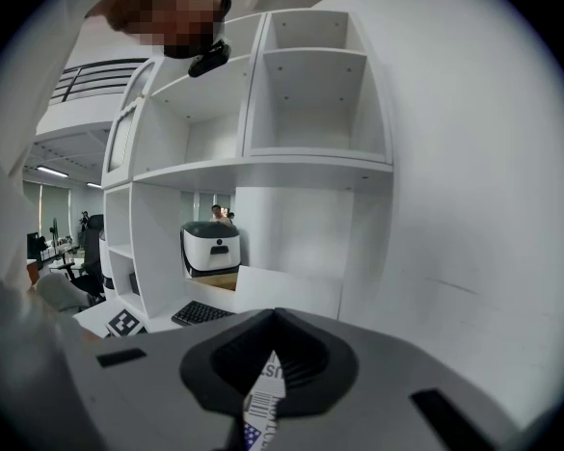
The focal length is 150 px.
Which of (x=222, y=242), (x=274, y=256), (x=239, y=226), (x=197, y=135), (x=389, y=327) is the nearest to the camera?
(x=389, y=327)

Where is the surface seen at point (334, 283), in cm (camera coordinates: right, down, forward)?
(18.9, 20.9, 48.7)

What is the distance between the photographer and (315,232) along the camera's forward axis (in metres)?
0.681

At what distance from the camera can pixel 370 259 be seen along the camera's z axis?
0.309 metres

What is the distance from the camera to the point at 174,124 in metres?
0.445

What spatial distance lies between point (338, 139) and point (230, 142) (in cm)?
40.3

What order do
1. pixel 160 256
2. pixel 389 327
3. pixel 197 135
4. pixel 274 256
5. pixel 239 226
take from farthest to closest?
pixel 239 226, pixel 274 256, pixel 197 135, pixel 160 256, pixel 389 327

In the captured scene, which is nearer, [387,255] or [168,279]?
[387,255]

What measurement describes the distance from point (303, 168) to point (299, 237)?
0.536m

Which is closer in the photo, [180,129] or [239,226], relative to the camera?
[180,129]

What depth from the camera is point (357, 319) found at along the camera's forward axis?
321 mm

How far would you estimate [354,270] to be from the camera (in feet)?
1.325

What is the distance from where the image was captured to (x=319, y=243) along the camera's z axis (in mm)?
659

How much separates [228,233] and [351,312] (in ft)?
3.865

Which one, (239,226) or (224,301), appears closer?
(224,301)

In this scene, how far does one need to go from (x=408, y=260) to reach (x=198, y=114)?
0.807 meters

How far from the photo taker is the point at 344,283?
0.466m

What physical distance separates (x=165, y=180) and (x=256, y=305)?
53.9cm

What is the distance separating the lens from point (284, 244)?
0.901 meters

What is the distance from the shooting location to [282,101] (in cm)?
43.2

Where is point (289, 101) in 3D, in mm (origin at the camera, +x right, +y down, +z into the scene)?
(31, -442, 434)

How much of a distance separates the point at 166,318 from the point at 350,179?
2.500 feet

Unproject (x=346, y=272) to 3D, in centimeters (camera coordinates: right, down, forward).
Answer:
(22.5, 16.0, 46.9)
